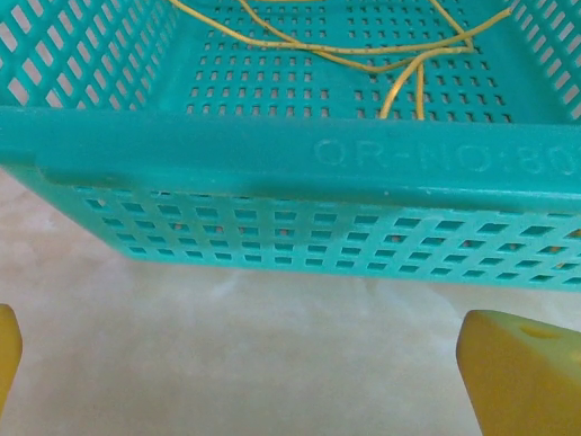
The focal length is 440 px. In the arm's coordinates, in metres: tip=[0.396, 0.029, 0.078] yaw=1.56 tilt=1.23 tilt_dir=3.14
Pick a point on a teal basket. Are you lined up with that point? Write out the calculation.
Teal basket: at (42, 61)
Going straight down, the gripper lands at: (242, 421)
Error right in the picture ≈ -0.068 m
Error up in the picture ≈ 0.094 m
Picture right, in the arm's axes = (cos(yaw), sin(yaw)) = (cos(1.56), sin(1.56)) = (0.011, 1.000)
Picture up, in the arm's axes = (-sin(yaw), cos(yaw)) = (-1.000, 0.011)
Move = error right * picture right + error up * picture up = -0.068 * (0.011, 1.000) + 0.094 * (-1.000, 0.011) = (-0.095, -0.067) m
Target = tip + move = (0.396, 0.029) + (-0.095, -0.067) = (0.301, -0.038) m
Length of the move = sqrt((-0.095)^2 + (-0.067)^2) = 0.116 m
Lined up (within 0.02 m)? 0.116 >= 0.02, so no
